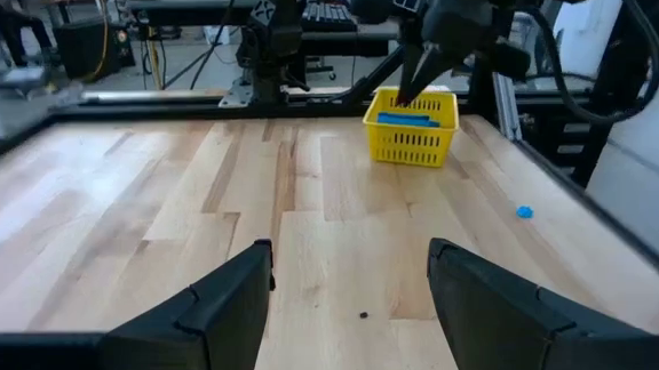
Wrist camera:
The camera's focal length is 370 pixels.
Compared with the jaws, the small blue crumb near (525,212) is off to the right.
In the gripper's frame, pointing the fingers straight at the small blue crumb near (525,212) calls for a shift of 20.0 centimetres right and 9.5 centimetres down.
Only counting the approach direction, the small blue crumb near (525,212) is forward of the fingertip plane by 24.8 centimetres.
